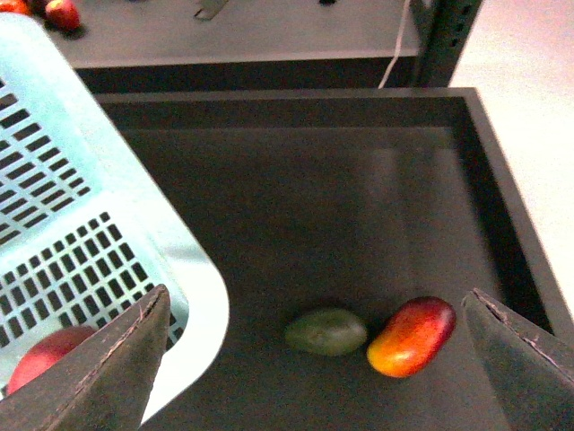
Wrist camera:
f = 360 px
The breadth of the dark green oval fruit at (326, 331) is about 2.1 inches.
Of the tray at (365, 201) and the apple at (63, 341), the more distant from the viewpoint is the tray.
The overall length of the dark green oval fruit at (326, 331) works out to 3.8 inches.
